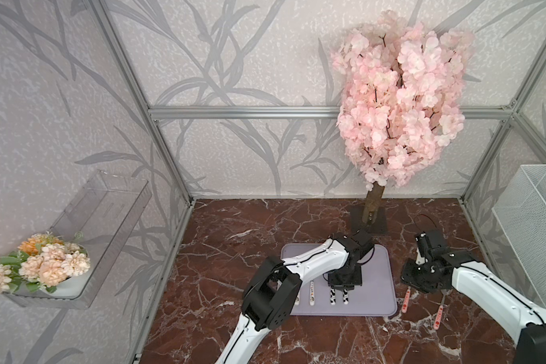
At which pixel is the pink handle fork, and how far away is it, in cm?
(404, 310), 91.0 cm
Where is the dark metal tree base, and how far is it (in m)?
(358, 226), 1.131 m
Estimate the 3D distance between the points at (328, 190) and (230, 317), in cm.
63.7
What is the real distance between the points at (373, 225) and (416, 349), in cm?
46.1
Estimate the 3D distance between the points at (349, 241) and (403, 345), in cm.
37.0
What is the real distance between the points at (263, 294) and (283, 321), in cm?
7.1
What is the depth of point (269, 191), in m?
1.256
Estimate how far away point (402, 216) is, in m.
1.178
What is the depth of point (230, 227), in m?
1.132
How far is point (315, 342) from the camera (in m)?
0.856
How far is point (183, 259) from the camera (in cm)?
104.2
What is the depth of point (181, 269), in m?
1.021
